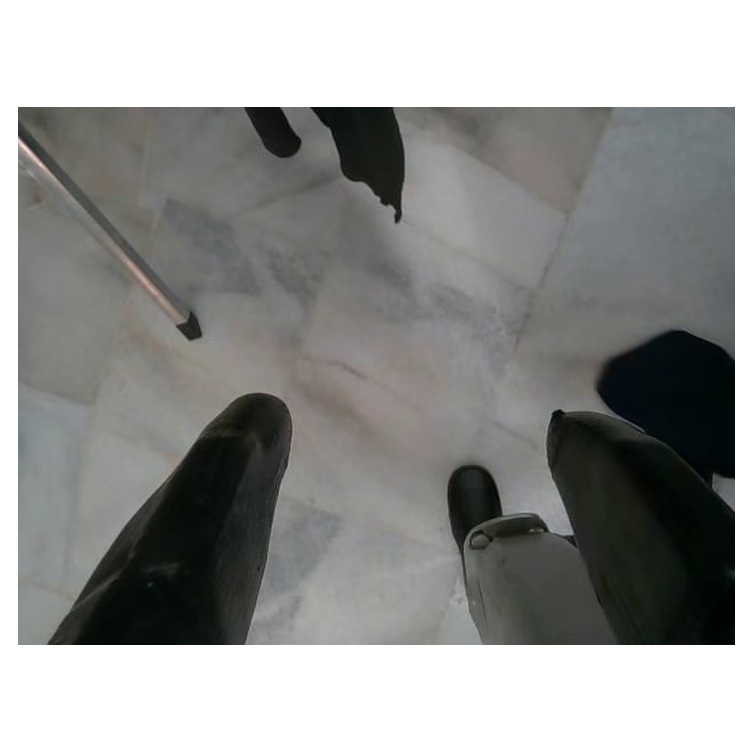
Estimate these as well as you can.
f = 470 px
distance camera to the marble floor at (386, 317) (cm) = 65.2
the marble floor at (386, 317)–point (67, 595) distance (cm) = 64.1
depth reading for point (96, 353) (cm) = 69.2
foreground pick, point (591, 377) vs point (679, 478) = point (679, 478)
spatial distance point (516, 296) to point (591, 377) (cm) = 15.0
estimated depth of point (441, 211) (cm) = 64.8
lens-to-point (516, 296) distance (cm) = 63.6
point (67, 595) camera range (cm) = 70.1
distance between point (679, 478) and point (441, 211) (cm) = 63.3
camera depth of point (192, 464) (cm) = 6.8
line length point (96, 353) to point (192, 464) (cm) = 74.0
